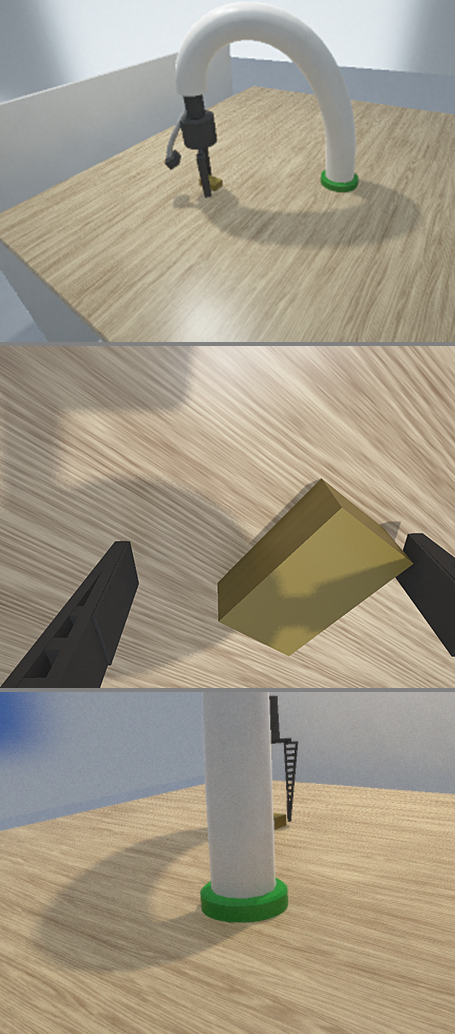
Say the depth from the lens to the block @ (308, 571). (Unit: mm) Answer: approx. 93 millimeters
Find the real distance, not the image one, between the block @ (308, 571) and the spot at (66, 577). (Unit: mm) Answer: approx. 85 millimeters
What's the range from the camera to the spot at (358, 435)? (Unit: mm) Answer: approx. 91 millimeters
